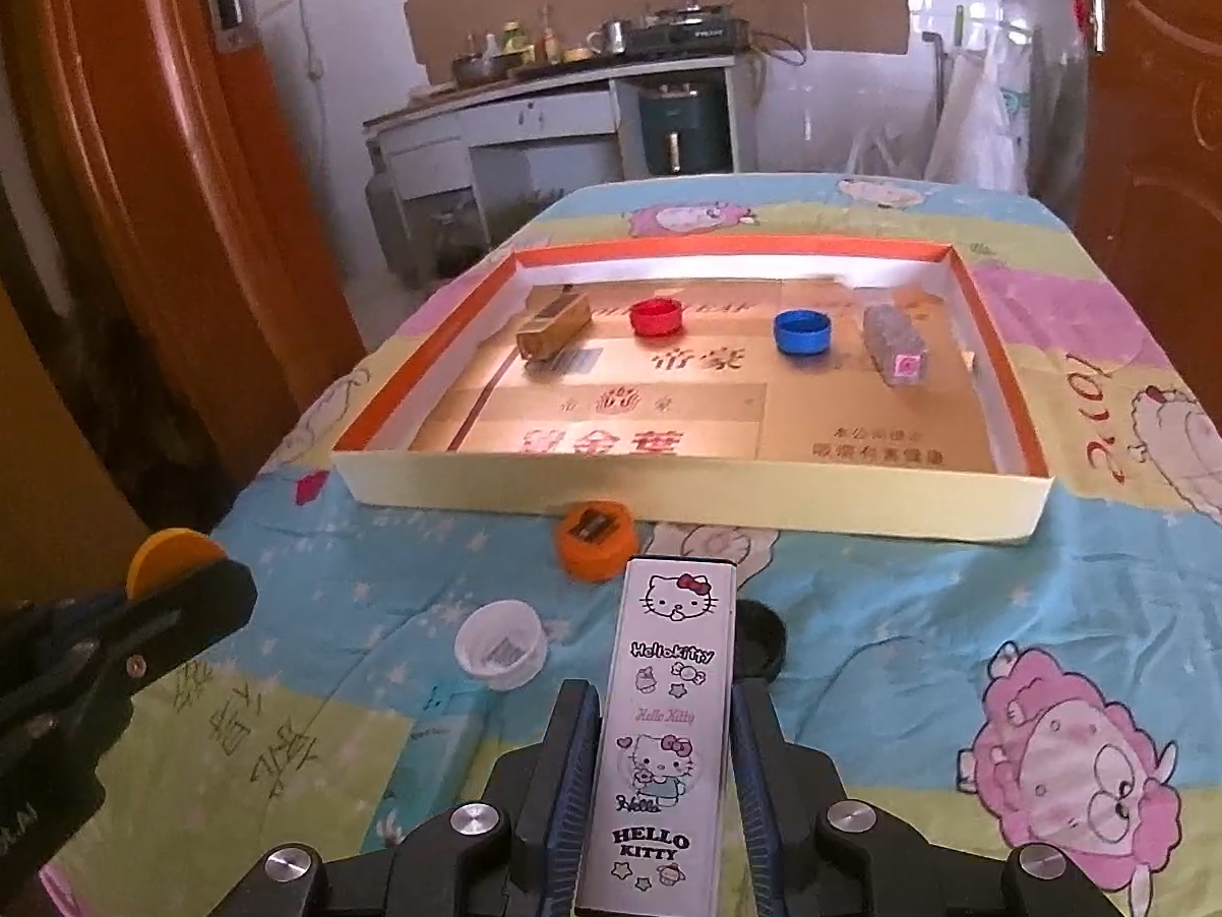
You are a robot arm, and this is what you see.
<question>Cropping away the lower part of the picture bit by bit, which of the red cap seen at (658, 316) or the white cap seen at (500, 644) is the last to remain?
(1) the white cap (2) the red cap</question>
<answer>(2) the red cap</answer>
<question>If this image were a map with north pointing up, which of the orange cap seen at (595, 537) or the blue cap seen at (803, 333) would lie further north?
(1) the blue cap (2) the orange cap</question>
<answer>(1) the blue cap</answer>
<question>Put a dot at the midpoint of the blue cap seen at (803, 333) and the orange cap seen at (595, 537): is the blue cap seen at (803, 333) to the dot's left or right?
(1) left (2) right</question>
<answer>(2) right</answer>
